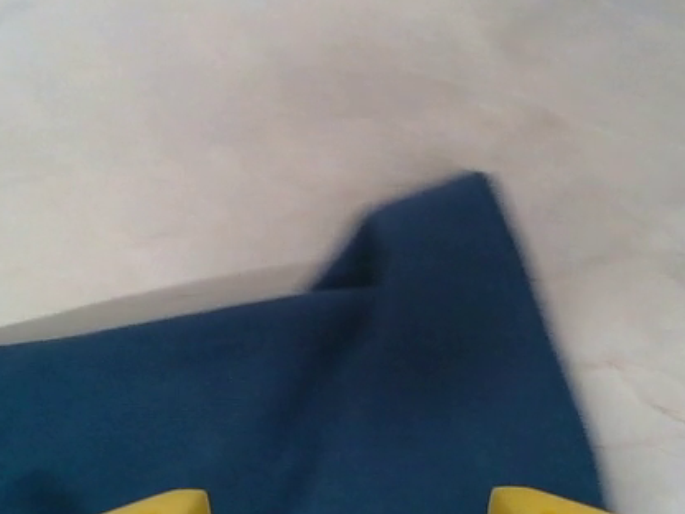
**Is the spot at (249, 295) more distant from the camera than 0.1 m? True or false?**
True.

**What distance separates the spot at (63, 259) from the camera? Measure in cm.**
16.8 cm.

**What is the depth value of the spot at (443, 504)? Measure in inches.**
6.2 in.

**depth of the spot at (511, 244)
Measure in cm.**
16.3 cm.

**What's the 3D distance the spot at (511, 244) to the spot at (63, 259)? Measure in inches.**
4.5 in.

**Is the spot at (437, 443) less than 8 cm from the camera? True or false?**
False.

